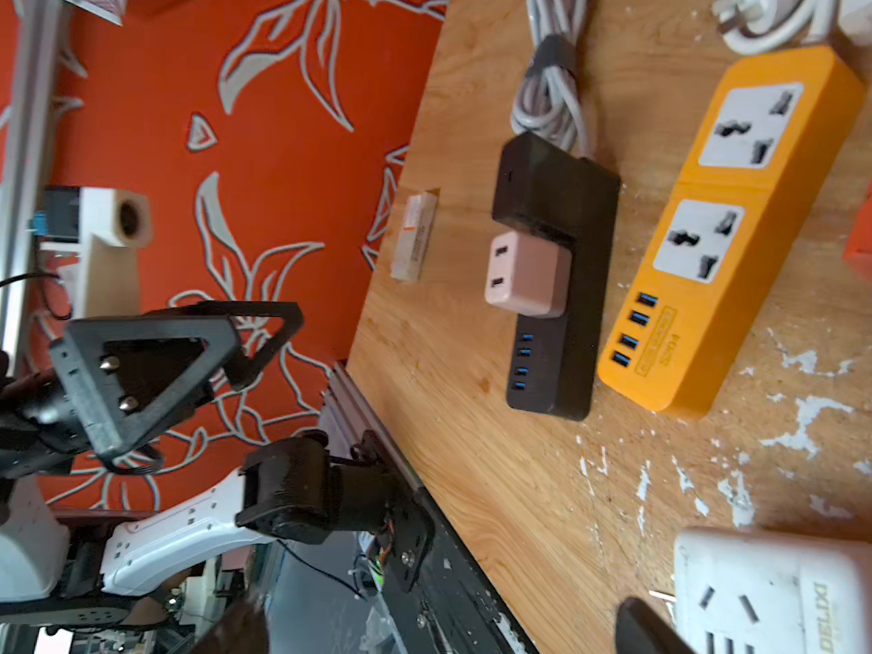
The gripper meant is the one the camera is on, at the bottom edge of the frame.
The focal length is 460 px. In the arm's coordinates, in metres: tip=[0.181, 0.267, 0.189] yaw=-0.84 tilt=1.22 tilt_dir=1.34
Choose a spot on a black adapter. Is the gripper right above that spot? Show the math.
Black adapter: at (557, 196)
Where the gripper would land: (744, 611)
Offset right in the image ≈ -0.057 m
Offset up in the image ≈ 0.208 m
Image right, in the arm's axes = (cos(yaw), sin(yaw)) = (cos(-0.84), sin(-0.84)) = (0.667, -0.745)
Image up, in the arm's axes = (-sin(yaw), cos(yaw)) = (0.745, 0.667)
Move = offset right × image right + offset up × image up = -0.057 × (0.667, -0.745) + 0.208 × (0.745, 0.667) = (0.117, 0.181) m
New position = tip + move = (0.181, 0.267) + (0.117, 0.181) = (0.298, 0.448) m
Distance to move = √(0.117² + 0.181²) = 0.216 m
Lined up (within 0.02 m)? 0.216 ≥ 0.02, so no
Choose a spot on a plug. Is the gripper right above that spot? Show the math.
Plug: at (530, 262)
Where the gripper would land: (744, 611)
Offset right in the image ≈ -0.073 m
Offset up in the image ≈ 0.169 m
Image right, in the arm's axes = (cos(yaw), sin(yaw)) = (cos(-0.84), sin(-0.84)) = (0.667, -0.745)
Image up, in the arm's axes = (-sin(yaw), cos(yaw)) = (0.745, 0.667)
Move = offset right × image right + offset up × image up = -0.073 × (0.667, -0.745) + 0.169 × (0.745, 0.667) = (0.077, 0.167) m
New position = tip + move = (0.181, 0.267) + (0.077, 0.167) = (0.258, 0.434) m
Distance to move = √(0.077² + 0.167²) = 0.184 m
Lined up (within 0.02 m)? 0.184 ≥ 0.02, so no
